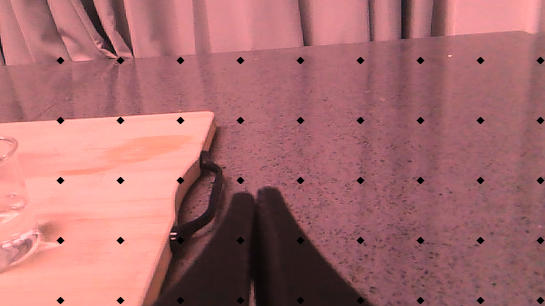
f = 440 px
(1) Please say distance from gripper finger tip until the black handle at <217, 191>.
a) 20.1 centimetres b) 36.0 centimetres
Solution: a)
